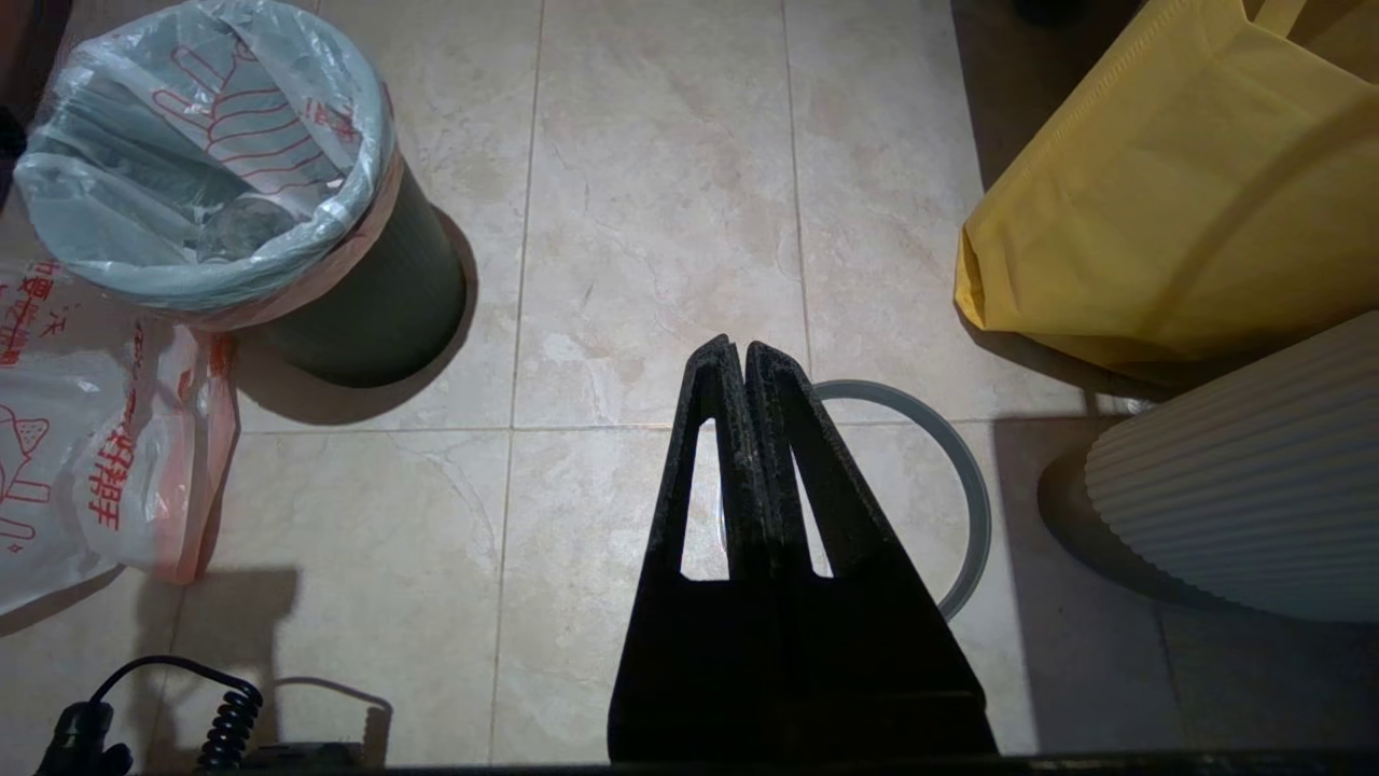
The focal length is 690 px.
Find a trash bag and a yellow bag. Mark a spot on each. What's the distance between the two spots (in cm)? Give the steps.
Trash bag: at (198, 174), depth ≈ 55.9 cm
Yellow bag: at (1170, 240), depth ≈ 50.8 cm
Gap across the image ≈ 76.2 cm
Depth gap = 55.9 - 50.8 = 5.1 cm
Total distance = √(gap across the image² + depth gap²) = √(76.2² + 5.1²) = 76.4 cm
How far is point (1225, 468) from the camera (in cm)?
44.2
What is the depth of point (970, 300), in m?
0.71
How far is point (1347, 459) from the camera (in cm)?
36.5
